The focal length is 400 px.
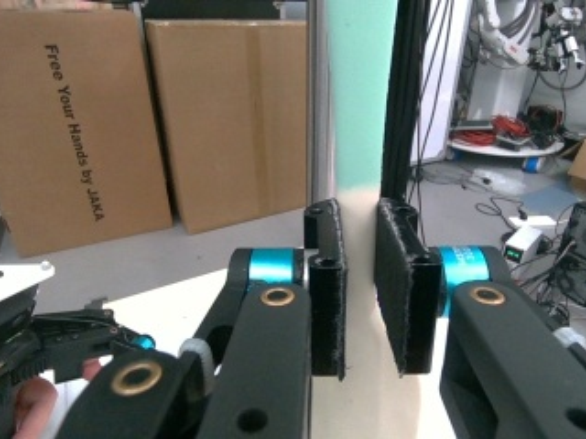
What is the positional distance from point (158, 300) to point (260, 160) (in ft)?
4.720

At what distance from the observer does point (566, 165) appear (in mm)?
2611

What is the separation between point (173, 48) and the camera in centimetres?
153.0

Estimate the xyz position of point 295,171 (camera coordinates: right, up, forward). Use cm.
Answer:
(1.9, 24.6, 203.1)

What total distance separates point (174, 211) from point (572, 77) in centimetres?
284.1

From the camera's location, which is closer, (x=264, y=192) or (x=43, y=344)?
(x=43, y=344)

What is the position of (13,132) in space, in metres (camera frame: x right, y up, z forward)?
(-1.015, 0.318, 1.505)

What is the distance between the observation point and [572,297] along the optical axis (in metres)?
1.424

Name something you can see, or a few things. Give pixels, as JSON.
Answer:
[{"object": "utensil", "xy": [354, 110]}]

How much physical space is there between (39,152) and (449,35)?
6.672ft

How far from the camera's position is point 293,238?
1.872 m

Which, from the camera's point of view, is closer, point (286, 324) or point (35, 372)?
point (286, 324)

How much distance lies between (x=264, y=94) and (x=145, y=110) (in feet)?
1.653

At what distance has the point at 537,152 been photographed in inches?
99.16

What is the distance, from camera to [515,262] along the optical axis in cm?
150.4

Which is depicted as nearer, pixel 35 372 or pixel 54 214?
pixel 35 372

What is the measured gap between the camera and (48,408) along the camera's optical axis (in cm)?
29.9

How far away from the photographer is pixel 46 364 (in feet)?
0.936
